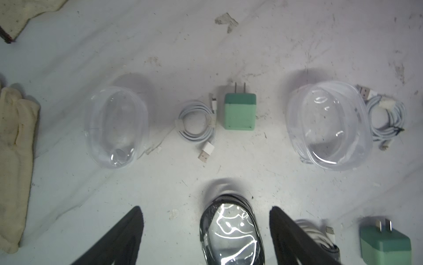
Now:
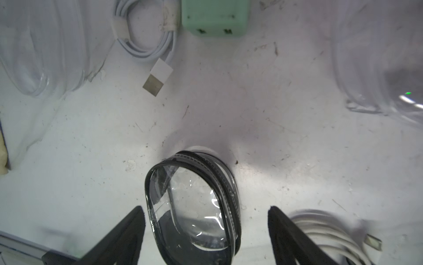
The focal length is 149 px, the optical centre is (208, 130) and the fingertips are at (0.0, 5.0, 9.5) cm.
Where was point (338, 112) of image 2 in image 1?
[297, 163]
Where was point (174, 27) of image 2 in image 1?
[214, 126]
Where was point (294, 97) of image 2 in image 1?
[277, 157]
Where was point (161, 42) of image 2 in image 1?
[206, 132]
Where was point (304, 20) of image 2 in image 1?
[275, 124]
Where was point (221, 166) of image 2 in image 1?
[244, 201]
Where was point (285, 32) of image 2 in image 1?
[268, 128]
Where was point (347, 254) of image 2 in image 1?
[320, 241]
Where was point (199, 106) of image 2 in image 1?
[227, 165]
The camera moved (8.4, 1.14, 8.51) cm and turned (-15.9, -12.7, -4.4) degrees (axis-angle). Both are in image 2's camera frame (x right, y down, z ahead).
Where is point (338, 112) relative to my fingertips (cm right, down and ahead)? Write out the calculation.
Same point in image 1: (297, 163)
Lens distortion: small, but non-square pixels can throw off triangulation
Estimated depth ≈ 10.3 cm
Right of the camera = (x - centre x) × depth / focal length = (338 - 208) × 10.3 / 149 = 9.0 cm
Down from the camera = (y - centre y) × depth / focal length = (112 - 130) × 10.3 / 149 = -1.2 cm
From the fingertips = (right, down, depth) - fingertips = (9.0, -1.2, 10.3) - (0.0, 5.0, 9.5) = (9.0, -6.2, 0.8) cm
Between the fingers? no
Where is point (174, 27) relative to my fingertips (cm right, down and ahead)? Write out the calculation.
Same point in image 1: (214, 126)
Lens distortion: small
With the camera's turn undone = (214, 126) rotated by (15.9, 12.7, 4.4) degrees = (251, 84)
Disparity in x = 251 - 174 = 77 px
Pixels from centre = 251 - 208 = 43 px
Depth = (focal length × move right - pixels from centre × move ahead) / disparity = (149 × 8.4 - 43 × 8.51) / 77 = (1251.6 - 365.93) / 77 = 885.67 / 77 = 11.5 cm
Right of the camera ≈ -2.6 cm
Down from the camera ≈ -7.5 cm
From the fingertips = (right, down, depth) - fingertips = (-2.6, -7.5, 11.5) - (0.0, 5.0, 9.5) = (-2.6, -12.5, 2.0) cm
Between the fingers? no
